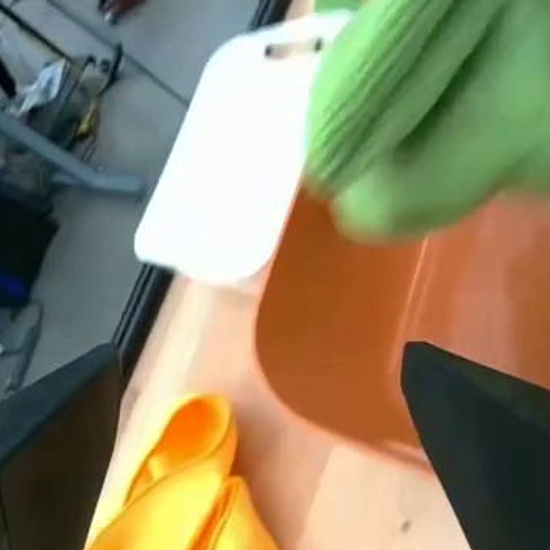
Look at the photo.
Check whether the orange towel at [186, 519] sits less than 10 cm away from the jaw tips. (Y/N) N
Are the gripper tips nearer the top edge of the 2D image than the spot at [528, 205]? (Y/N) N.
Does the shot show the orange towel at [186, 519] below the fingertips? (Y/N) Y.
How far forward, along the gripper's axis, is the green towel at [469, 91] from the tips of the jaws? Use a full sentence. Along the tool axis, the green towel at [469, 91] sits beyond the tool tip by 0.9 in.
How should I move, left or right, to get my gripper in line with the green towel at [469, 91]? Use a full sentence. Relative to the gripper, the green towel at [469, 91] is on the right.
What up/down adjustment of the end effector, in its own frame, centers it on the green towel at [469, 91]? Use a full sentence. The gripper's vertical error to the green towel at [469, 91], expressed in its own frame, is 2.3 in up.
